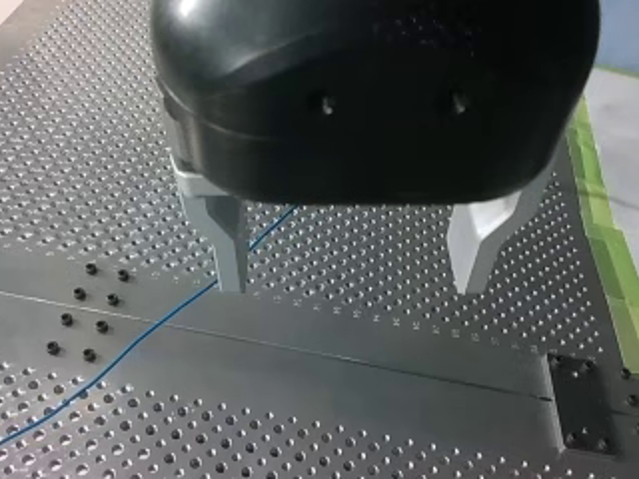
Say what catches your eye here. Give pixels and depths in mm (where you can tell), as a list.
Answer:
- perforated table [24,180]: 631 mm
- thin blue cable [128,348]

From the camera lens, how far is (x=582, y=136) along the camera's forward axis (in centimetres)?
89.8

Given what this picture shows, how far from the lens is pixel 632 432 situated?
557 millimetres

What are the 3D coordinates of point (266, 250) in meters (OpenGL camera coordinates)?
(-0.055, -0.011, -0.629)

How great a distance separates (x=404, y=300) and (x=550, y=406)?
0.542 ft

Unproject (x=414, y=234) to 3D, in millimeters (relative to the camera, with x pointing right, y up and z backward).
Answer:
(107, 6, -687)

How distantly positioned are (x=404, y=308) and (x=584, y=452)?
0.662ft

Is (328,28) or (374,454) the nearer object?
(328,28)

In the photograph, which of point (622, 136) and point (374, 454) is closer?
point (374, 454)

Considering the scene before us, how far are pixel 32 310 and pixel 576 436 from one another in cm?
49.1

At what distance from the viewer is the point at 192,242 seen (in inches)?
24.25

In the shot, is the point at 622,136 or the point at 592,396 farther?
the point at 622,136

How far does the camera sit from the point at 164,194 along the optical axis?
0.656 metres

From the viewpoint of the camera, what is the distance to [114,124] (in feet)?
2.367

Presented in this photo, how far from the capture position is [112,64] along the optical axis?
0.805 metres

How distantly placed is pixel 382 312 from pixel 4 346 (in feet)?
1.115

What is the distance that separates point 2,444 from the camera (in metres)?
0.443

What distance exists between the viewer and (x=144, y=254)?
59.3 centimetres
